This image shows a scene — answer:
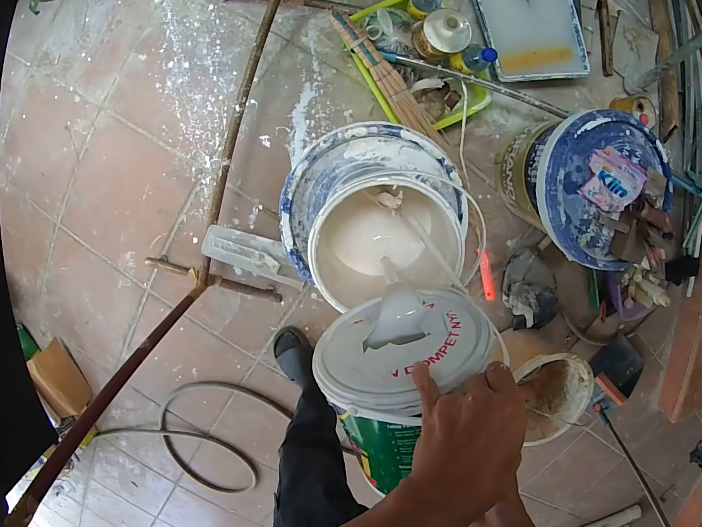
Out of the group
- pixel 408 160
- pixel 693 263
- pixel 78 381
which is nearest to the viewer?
pixel 408 160

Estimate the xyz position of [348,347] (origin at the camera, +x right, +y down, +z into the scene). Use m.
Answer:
(-0.003, 0.083, 0.377)

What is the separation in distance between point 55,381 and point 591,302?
5.798ft

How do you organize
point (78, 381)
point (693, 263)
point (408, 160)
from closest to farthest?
point (408, 160) → point (693, 263) → point (78, 381)

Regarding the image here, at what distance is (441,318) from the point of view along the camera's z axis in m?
0.379

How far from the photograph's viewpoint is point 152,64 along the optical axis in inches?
33.56

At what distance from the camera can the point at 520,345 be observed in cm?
93.5

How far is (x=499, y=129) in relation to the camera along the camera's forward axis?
90.3cm

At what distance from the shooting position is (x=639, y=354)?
107.9 cm

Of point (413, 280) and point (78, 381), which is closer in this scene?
point (413, 280)

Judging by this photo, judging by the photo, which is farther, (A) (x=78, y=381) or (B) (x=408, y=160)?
(A) (x=78, y=381)

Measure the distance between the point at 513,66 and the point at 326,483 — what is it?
3.183 feet

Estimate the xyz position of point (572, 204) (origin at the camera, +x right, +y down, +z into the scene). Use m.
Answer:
(0.391, -0.113, 0.604)

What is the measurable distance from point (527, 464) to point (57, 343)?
6.028ft

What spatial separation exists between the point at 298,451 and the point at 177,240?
661 millimetres

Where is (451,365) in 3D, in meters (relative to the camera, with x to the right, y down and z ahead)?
(0.087, 0.087, 0.318)

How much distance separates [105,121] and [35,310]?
740mm

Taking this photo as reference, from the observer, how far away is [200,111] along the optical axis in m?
0.895

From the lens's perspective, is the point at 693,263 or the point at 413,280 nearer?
the point at 413,280

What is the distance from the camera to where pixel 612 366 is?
1075 millimetres

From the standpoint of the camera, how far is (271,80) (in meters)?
0.880

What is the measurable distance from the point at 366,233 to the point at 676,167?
1116mm

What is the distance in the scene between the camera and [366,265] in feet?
2.015
